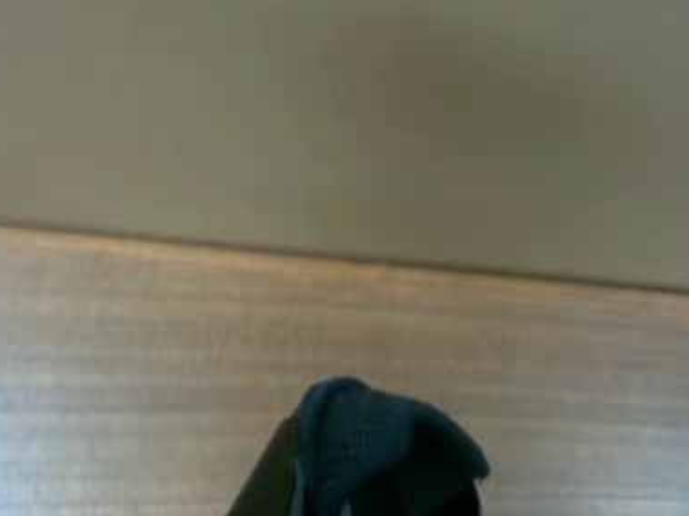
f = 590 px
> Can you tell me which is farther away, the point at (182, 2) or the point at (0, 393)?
The point at (0, 393)
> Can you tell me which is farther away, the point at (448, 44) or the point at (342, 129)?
The point at (342, 129)
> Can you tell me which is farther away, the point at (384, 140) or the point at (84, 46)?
The point at (384, 140)
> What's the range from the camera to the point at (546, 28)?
Roughly 21.3 centimetres
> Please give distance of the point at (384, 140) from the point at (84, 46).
Roughly 13.4 centimetres
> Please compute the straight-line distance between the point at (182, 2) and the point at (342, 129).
Roughly 9.2 centimetres
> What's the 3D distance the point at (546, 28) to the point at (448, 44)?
Roughly 3.5 centimetres
